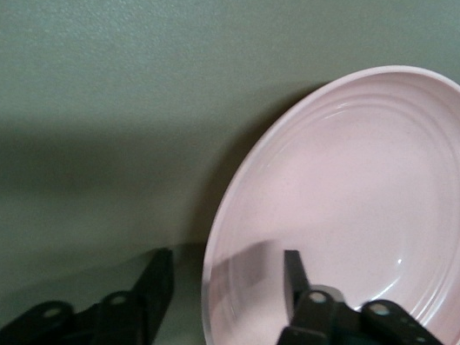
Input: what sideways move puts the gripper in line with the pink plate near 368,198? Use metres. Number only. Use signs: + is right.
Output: 0.079
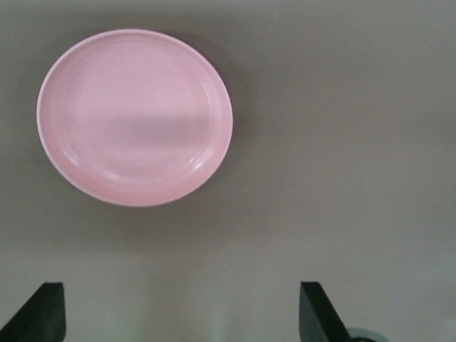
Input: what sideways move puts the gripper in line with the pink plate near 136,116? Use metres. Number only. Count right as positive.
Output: -0.068
